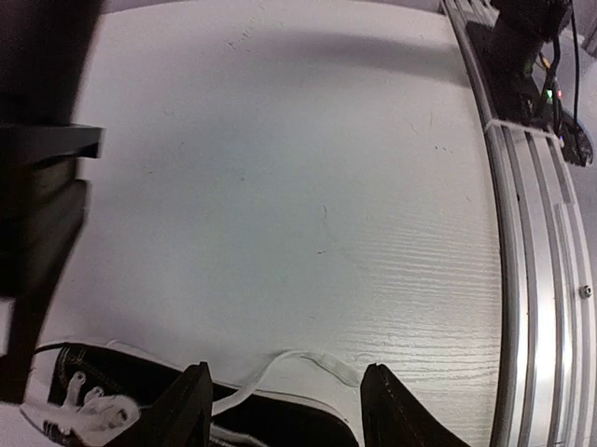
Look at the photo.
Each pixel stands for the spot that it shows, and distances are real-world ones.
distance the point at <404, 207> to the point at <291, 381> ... 15.6 centimetres
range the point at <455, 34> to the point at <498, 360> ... 41.3 centimetres
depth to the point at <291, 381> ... 19.0 centimetres
